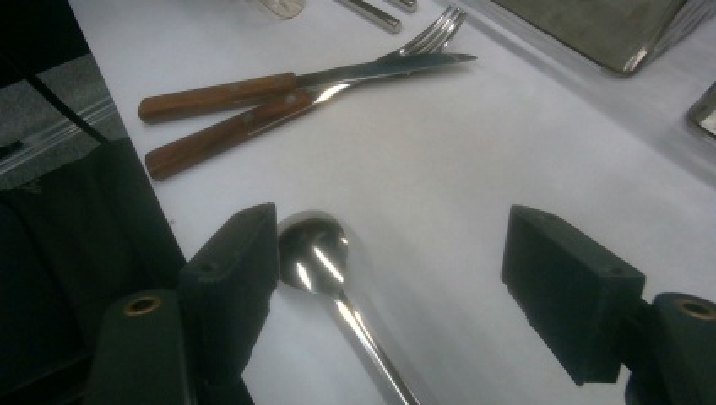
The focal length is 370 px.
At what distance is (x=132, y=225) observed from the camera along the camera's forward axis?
0.266m

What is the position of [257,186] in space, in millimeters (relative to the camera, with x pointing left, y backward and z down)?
(53, -195, -9)

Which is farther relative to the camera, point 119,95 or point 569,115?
point 119,95

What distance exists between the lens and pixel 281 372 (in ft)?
0.493

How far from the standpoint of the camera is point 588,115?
7.66 inches

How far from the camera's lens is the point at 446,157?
0.192m

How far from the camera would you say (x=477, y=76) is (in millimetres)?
217

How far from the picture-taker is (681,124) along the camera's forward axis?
0.609ft

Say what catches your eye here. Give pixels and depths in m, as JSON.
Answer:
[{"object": "spoon", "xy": [313, 253], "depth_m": 0.161}]

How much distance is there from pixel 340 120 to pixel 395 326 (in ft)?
0.386

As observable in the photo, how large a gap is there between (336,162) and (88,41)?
22.8 cm

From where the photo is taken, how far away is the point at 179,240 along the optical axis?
184 mm

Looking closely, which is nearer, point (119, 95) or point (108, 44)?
point (119, 95)

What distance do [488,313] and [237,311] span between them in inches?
4.59

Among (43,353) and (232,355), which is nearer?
(232,355)

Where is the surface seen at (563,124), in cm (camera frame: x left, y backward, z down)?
(-10.9, -19.4, -4.2)

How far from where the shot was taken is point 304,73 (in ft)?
0.767

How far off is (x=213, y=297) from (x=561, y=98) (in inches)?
8.23
